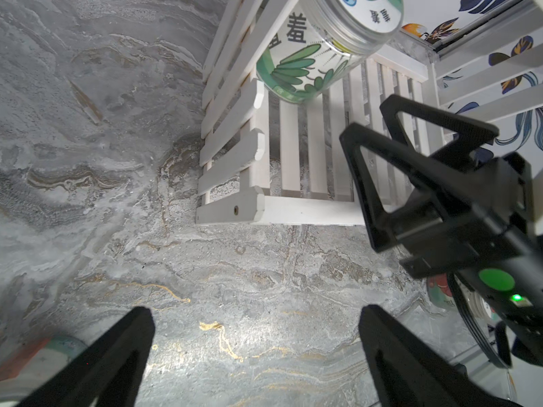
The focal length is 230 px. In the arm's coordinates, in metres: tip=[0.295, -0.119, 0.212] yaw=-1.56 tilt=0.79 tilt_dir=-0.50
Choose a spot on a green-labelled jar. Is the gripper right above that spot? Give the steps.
Green-labelled jar: at (331, 33)
Going straight down, the gripper lands at: (181, 268)
Offset right in the image ~ 0.051 m
Offset up in the image ~ 0.150 m
Image right, in the arm's axes = (cos(yaw), sin(yaw)) = (cos(-1.56), sin(-1.56)) = (0.011, -1.000)
Image up, in the arm's axes = (-sin(yaw), cos(yaw)) = (1.000, 0.011)
Move = offset right * image right + offset up * image up = 0.051 * (0.011, -1.000) + 0.150 * (1.000, 0.011) = (0.151, -0.049) m
New position = tip + move = (0.295, -0.119) + (0.151, -0.049) = (0.446, -0.168) m
Length of the move = sqrt(0.151**2 + (-0.049)**2) = 0.159 m
Lined up (within 0.02 m)? 0.159 >= 0.02, so no
